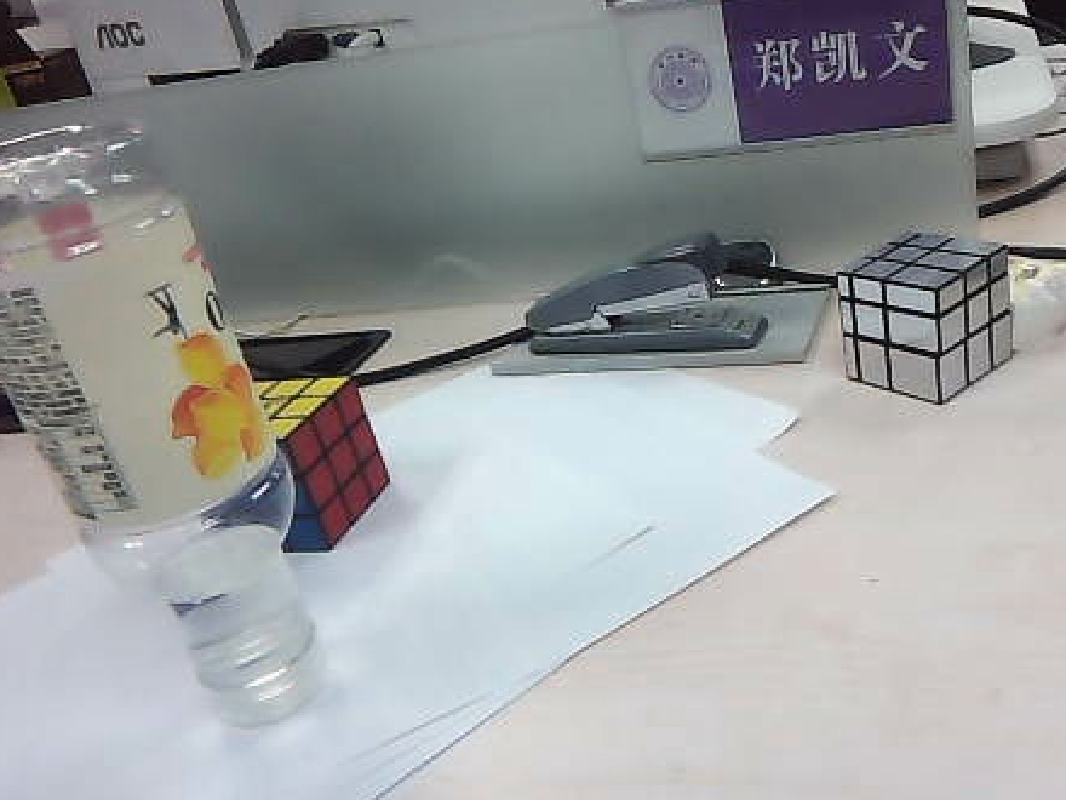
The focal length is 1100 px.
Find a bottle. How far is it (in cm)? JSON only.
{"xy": [69, 248], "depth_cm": 29.6}
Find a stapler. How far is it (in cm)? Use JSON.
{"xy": [645, 306], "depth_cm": 59.8}
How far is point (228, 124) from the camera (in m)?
0.71
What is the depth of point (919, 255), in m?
0.52
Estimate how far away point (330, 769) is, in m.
0.36
